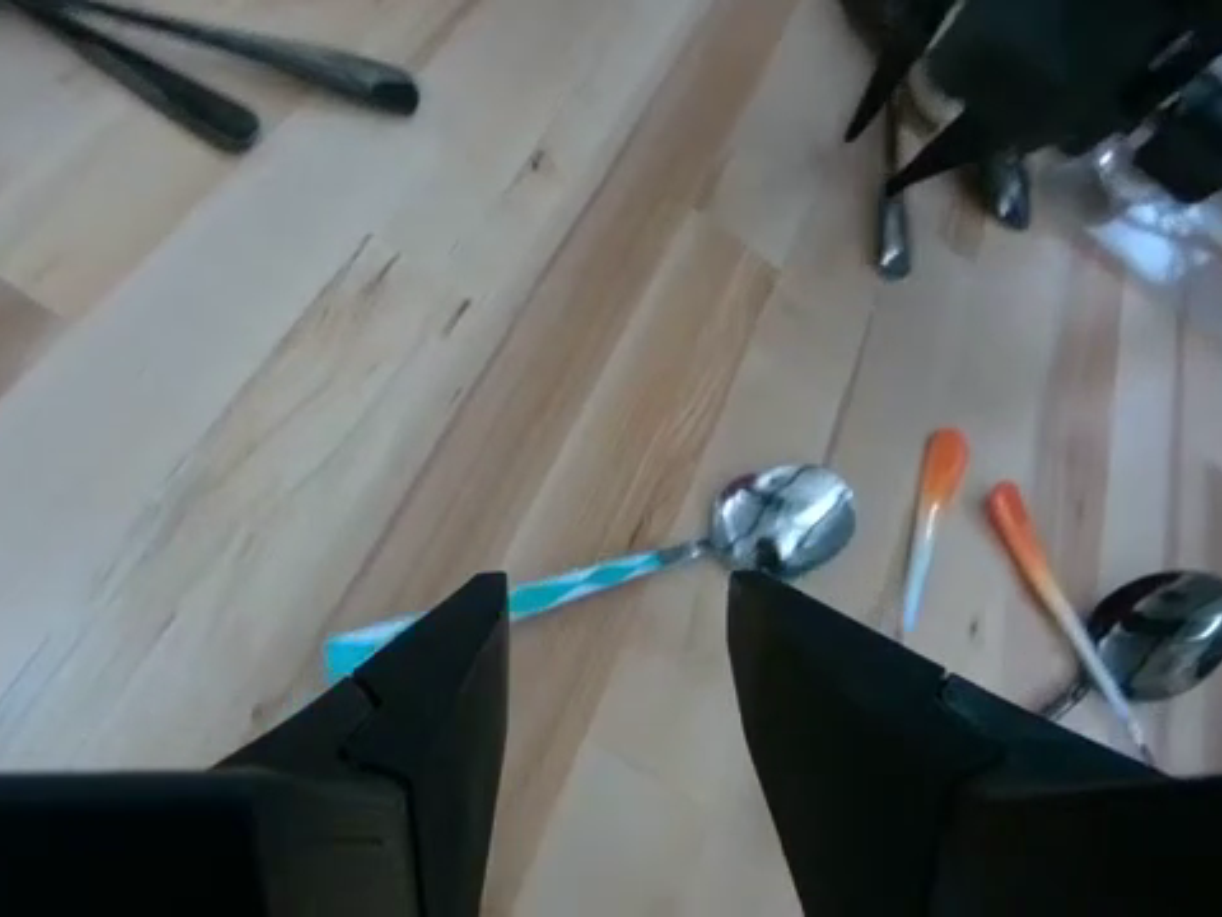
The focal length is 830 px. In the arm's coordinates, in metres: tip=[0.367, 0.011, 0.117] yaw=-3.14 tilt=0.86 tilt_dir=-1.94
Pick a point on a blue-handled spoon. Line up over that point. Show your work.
Blue-handled spoon: pixel (742, 533)
Going straight down, the gripper lands at: (402, 725)
Error right in the picture ≈ 0.104 m
Error up in the picture ≈ 0.064 m
Picture right, in the arm's axes = (cos(yaw), sin(yaw)) = (cos(-3.14), sin(-3.14)) = (-1.000, -0.002)
Picture up, in the arm's axes = (-sin(yaw), cos(yaw)) = (0.002, -1.000)
Move = error right × picture right + error up × picture up = 0.104 × (-1.000, -0.002) + 0.064 × (0.002, -1.000) = (-0.104, -0.064) m
New position = tip + move = (0.367, 0.011) + (-0.104, -0.064) = (0.263, -0.053) m
Length of the move = √((-0.104)² + (-0.064)²) = 0.122 m
Lined up before moving (within 0.02 m)? 0.122 ≥ 0.02, so no
